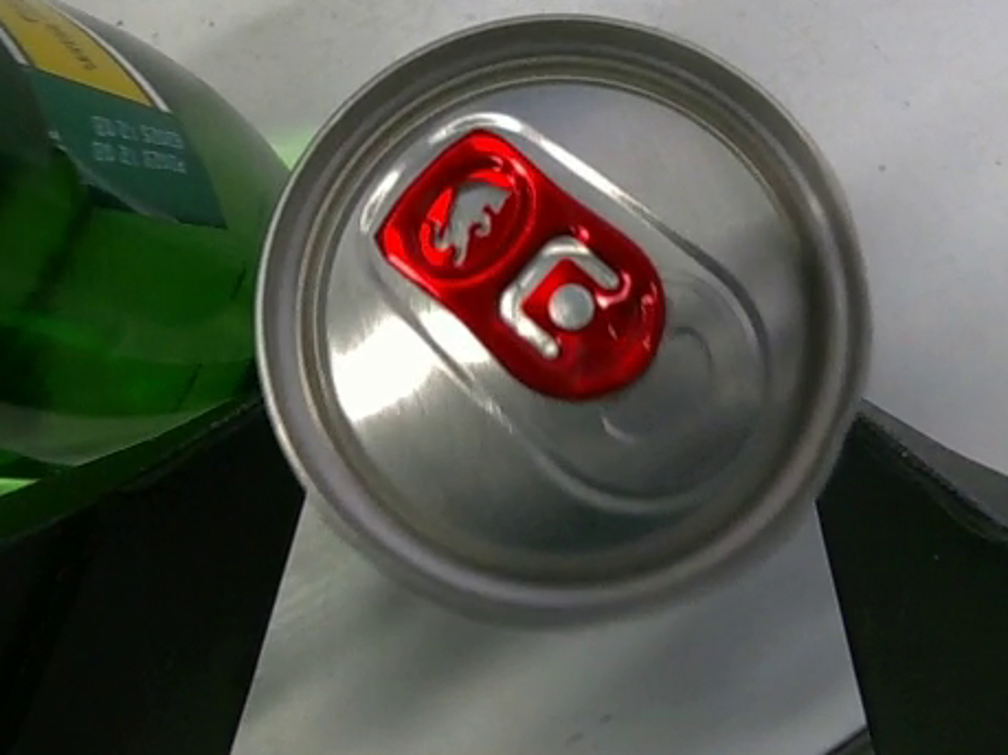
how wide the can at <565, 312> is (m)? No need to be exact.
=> Around 0.05 m across.
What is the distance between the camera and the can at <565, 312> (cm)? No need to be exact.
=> That's 7 cm.
